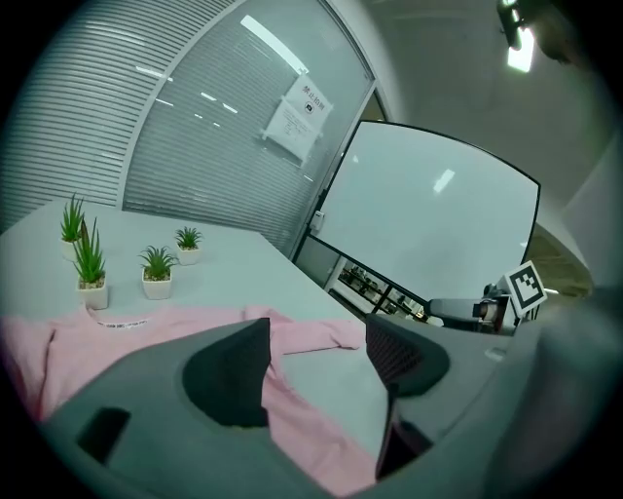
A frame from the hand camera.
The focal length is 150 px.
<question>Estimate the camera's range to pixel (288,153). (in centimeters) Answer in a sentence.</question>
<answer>The estimated depth of pixel (288,153) from the camera is 77.3 centimeters.</answer>
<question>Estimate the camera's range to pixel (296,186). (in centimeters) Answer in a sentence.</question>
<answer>The estimated depth of pixel (296,186) from the camera is 93.6 centimeters.</answer>
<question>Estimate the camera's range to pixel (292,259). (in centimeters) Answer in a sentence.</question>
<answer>The estimated depth of pixel (292,259) from the camera is 104.2 centimeters.</answer>
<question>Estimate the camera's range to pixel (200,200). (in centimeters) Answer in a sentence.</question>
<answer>The estimated depth of pixel (200,200) from the camera is 56.8 centimeters.</answer>
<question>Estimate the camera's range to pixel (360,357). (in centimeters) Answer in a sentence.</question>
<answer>The estimated depth of pixel (360,357) from the camera is 27.8 centimeters.</answer>
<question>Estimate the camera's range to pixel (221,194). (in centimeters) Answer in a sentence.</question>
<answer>The estimated depth of pixel (221,194) from the camera is 63.2 centimeters.</answer>
